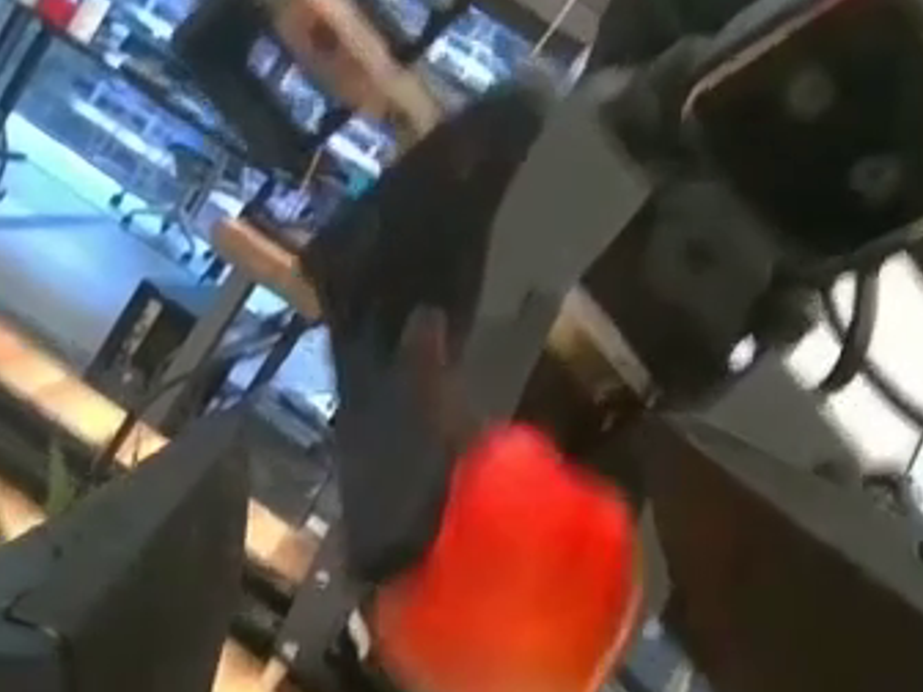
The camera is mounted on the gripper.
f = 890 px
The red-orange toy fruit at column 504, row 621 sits 2.5 centimetres from the gripper's fingertips.
